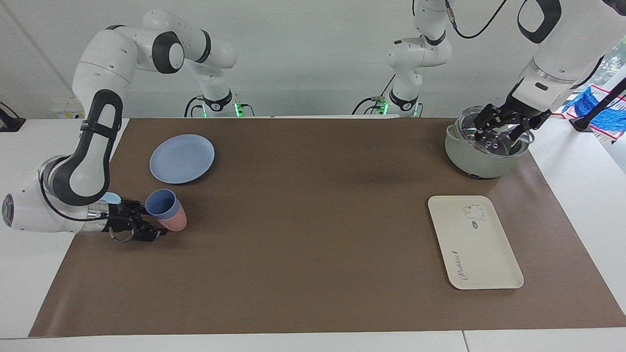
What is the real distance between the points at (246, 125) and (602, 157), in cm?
141.0
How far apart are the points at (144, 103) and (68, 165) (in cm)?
150.9
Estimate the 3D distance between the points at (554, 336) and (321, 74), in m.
1.57
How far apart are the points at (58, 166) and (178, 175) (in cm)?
44.9
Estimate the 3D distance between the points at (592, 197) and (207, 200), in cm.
133.9
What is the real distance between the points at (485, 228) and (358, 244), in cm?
41.9
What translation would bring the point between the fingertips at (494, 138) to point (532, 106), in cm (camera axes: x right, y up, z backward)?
-4.4, 3.4, 19.0
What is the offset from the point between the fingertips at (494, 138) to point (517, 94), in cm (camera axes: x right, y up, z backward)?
-6.7, 5.7, 18.4
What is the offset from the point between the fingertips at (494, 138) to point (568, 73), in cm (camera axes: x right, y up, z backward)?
0.2, 8.6, 21.4
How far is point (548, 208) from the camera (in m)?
1.02
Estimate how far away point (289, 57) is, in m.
1.70
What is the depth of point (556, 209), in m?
1.02
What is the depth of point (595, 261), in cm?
91.9
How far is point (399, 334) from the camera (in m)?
0.78
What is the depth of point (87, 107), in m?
0.65
